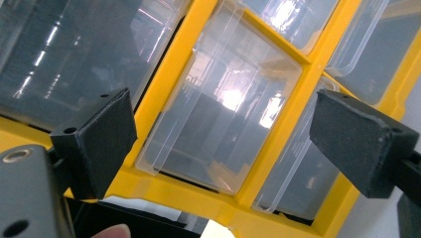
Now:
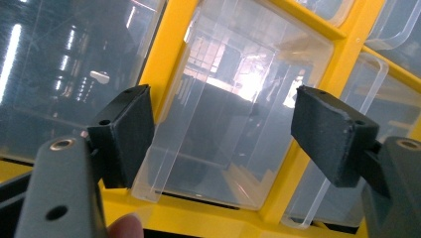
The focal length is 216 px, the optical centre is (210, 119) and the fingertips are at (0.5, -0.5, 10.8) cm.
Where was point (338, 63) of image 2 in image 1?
[303, 83]
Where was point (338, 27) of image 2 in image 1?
[306, 55]
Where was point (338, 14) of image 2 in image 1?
[307, 45]
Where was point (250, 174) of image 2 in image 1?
[228, 168]
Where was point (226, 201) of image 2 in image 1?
[209, 184]
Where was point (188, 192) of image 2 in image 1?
[180, 174]
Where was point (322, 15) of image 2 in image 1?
[296, 45]
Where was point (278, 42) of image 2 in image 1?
[261, 61]
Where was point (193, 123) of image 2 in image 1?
[186, 123]
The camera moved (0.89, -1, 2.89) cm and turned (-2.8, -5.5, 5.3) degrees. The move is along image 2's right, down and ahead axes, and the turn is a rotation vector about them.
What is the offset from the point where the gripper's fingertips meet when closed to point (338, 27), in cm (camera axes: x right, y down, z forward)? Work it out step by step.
In image 1: (306, 55)
Lens distortion: small, but there's too little parallax to triangulate reliably
Estimated depth ≈ 12.2 cm
Right of the camera = (x − centre x) × depth ÷ focal length = (338 − 210) × 12.2 ÷ 216 = 7.2 cm
Down from the camera = (y − centre y) × depth ÷ focal length = (27 − 119) × 12.2 ÷ 216 = -5.2 cm
From the fingertips = (right, down, depth) − fingertips = (7.2, -5.2, 12.2) − (0.5, -0.5, 10.8) = (6.7, -4.7, 1.4) cm
If I closed now, would that point be between the fingertips? no
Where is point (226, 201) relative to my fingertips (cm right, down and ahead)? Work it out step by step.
In image 1: (209, 184)
Lens distortion: small
With the camera's turn undone = (209, 184) rotated by (2.8, 5.5, -5.3) degrees = (235, 172)
Shift in y = 172 − 201 = -29 px
Pixels from centre = 172 − 119 = 53 px
Depth = (focal length × move down − pixels from centre × move ahead) ÷ shift = (216 × (-1) − 53 × 2.89) ÷ (-29) = (-216 − 153.17) ÷ (-29) = -369.17 ÷ (-29) = 12.7 cm
Right of the camera = (x − centre x) × depth ÷ focal length = (226 − 210) × 12.7 ÷ 216 = 0.9 cm
Down from the camera = (y − centre y) × depth ÷ focal length = (201 − 119) × 12.7 ÷ 216 = 4.8 cm
From the fingertips = (right, down, depth) − fingertips = (0.9, 4.8, 12.7) − (0.5, -0.5, 10.8) = (0.4, 5.3, 1.9) cm
If I closed now, would that point be between the fingertips? no
